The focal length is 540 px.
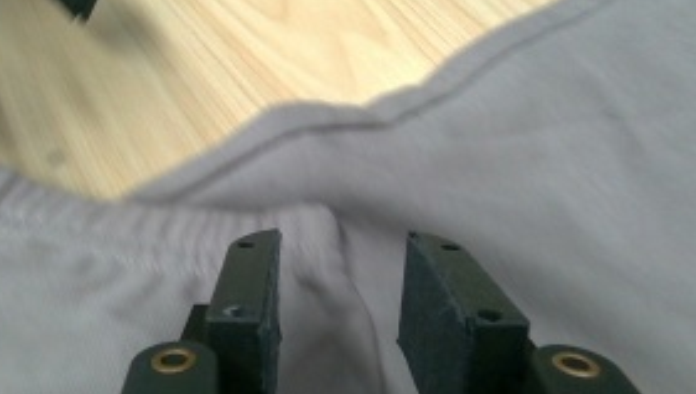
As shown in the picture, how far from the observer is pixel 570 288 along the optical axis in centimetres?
14.0

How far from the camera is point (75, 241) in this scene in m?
0.13

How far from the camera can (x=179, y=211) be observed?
0.15m

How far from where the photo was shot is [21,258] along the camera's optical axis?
13.0 cm

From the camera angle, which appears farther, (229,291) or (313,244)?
(313,244)

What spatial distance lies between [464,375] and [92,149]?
0.445ft

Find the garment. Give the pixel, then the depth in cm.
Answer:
(570,149), 16.3 cm

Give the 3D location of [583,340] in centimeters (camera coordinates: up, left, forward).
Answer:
(-3.4, -5.5, 13.2)

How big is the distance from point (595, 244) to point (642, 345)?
27mm

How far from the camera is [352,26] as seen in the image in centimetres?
19.1

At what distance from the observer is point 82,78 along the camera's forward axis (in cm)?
17.7

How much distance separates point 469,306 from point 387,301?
0.04 meters

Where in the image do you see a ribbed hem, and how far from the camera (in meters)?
(11, 209), 0.144 meters

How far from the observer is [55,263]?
12.8 centimetres

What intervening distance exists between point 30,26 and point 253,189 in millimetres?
115

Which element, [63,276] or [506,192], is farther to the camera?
[506,192]

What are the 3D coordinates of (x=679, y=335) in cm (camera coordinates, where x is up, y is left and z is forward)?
(-3.3, -7.8, 13.4)

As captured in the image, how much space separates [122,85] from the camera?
175 millimetres
